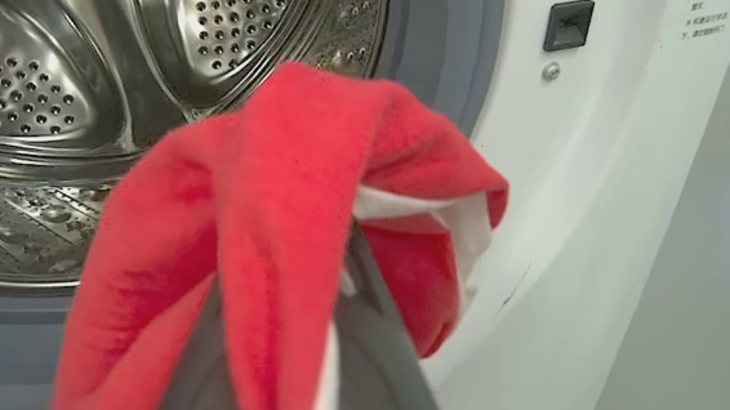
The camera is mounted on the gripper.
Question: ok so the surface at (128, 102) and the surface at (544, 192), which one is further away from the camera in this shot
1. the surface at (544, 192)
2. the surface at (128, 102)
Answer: 2

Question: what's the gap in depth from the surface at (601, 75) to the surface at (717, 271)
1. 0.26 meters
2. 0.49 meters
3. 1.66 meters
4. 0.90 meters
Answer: 2

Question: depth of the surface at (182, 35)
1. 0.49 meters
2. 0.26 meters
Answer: 1

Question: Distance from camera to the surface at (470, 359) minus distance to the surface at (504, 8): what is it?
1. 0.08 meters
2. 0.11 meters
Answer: 2

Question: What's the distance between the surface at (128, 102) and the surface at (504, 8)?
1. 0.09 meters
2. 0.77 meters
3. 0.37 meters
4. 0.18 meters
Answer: 3

